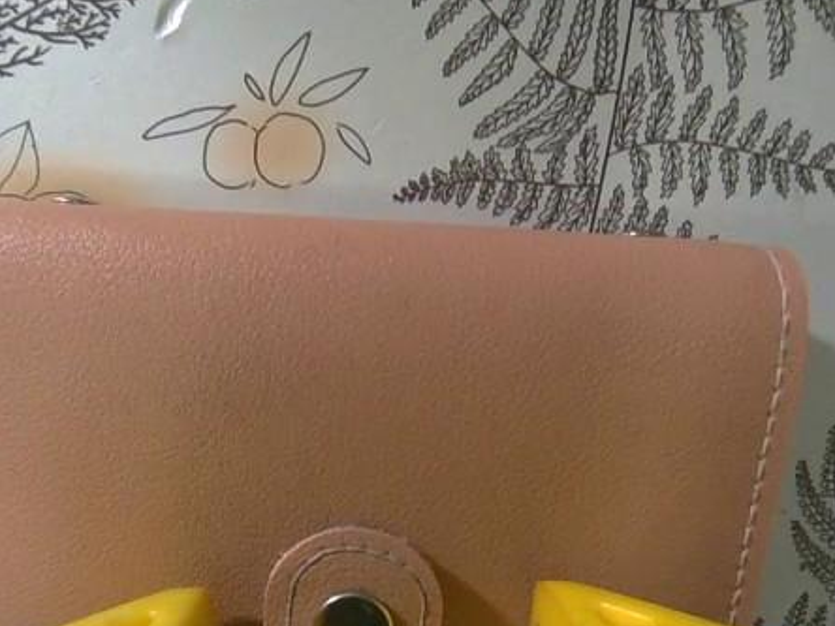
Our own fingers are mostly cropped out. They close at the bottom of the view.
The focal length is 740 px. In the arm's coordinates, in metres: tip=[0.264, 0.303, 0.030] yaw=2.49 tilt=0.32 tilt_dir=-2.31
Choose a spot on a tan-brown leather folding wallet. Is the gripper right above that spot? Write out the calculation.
Tan-brown leather folding wallet: at (281, 414)
Spot straight below the gripper: (374, 619)
Offset right in the picture ~ -0.011 m
Offset up in the picture ~ 0.027 m
Picture right, in the arm's axes = (cos(yaw), sin(yaw)) = (cos(2.49), sin(2.49)) = (-0.795, 0.606)
Picture up, in the arm's axes = (-sin(yaw), cos(yaw)) = (-0.606, -0.795)
Move = offset right * picture right + offset up * picture up = -0.011 * (-0.795, 0.606) + 0.027 * (-0.606, -0.795) = (-0.008, -0.028) m
Target = tip + move = (0.264, 0.303) + (-0.008, -0.028) = (0.256, 0.275) m
Length of the move = sqrt((-0.008)**2 + (-0.028)**2) = 0.029 m
Lined up (within 0.02 m)? 0.029 >= 0.02, so no
